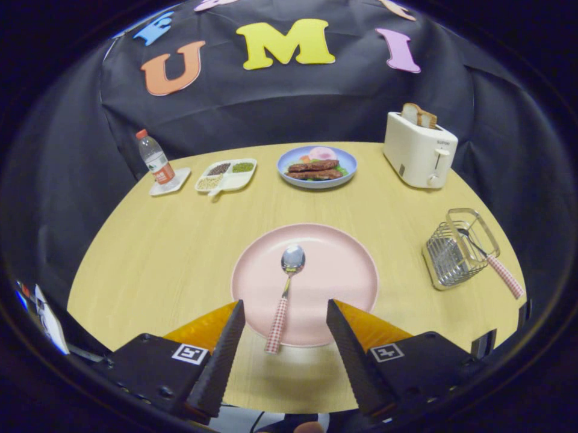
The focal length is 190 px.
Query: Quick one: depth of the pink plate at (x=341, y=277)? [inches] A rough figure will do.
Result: Its depth is about 10in.
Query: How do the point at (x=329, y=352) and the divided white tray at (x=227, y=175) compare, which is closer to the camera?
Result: The point at (x=329, y=352), it seems.
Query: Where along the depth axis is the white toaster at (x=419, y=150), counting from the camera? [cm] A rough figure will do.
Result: Maybe 32cm.
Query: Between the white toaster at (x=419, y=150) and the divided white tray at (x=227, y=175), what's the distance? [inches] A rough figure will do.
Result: They're about 18in apart.
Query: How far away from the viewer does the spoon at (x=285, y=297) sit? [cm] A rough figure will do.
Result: 23cm or so.
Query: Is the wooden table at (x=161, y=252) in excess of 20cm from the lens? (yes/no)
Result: yes
